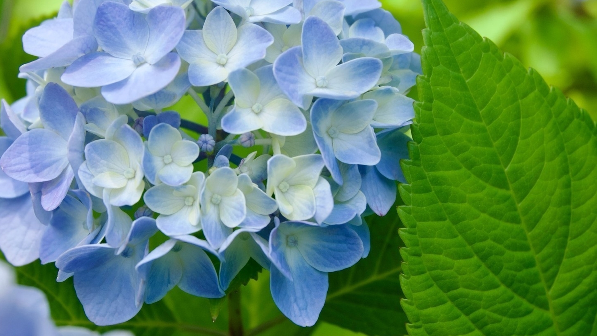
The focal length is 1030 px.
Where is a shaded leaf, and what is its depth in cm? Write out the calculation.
Pixel: (371, 286)
Opposite edges: (358, 330), (395, 204)
Size in pixels = √((395 − 358)² + (330 − 204)²) = 131 px
Actual size ≈ 4.3 cm
Distance = focal length × actual size ÷ size in pixels = 1030 × 4.3 ÷ 131 = 33.8 cm
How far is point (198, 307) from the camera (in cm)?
38.3
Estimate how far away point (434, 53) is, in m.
0.30
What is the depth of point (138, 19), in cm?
30.1
